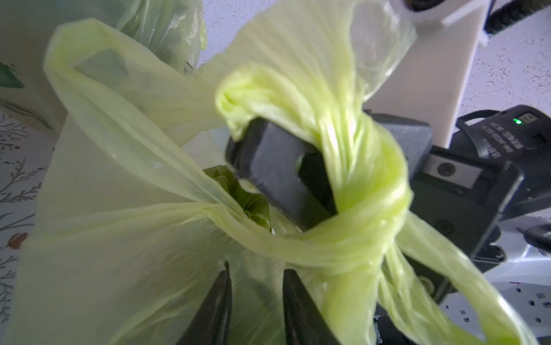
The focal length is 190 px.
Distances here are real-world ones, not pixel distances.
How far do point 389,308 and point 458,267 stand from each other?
0.091ft

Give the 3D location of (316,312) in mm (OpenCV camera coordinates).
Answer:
(19, 45, 66)

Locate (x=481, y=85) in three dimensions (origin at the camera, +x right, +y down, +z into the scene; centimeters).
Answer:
(54.0, -19.5, 47.3)

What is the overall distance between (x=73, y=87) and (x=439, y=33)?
0.498ft

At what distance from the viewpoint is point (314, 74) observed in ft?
0.169

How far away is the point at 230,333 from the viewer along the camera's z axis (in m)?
0.103

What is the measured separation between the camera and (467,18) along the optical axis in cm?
7.0

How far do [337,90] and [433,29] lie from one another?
5.5 centimetres

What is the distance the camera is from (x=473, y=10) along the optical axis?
2.75 inches

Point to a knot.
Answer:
(375,215)

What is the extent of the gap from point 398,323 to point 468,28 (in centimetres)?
10.7

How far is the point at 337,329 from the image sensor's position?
2.82 inches

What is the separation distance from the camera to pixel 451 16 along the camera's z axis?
2.69 inches

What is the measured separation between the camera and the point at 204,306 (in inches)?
2.76

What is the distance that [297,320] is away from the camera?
6.8 centimetres
